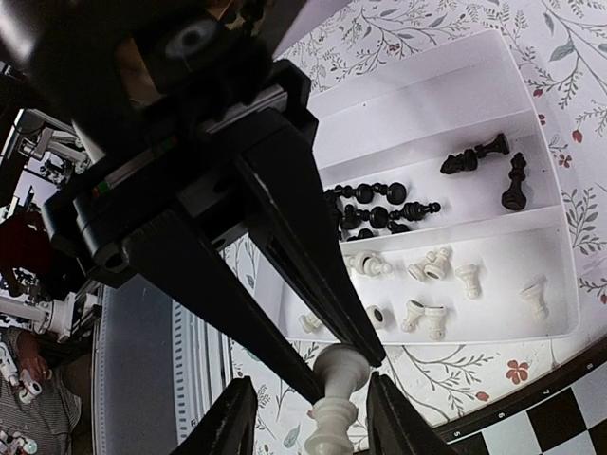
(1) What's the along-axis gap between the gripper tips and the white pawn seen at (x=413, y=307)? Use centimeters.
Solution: About 11 cm.
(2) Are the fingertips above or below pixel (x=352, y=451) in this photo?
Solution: Above.
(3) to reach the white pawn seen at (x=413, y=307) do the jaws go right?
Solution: Yep.
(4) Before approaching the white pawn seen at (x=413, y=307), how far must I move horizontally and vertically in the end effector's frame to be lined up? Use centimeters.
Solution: Right: 8 cm; down: 6 cm.
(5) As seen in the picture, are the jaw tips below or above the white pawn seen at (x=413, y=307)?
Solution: Below.
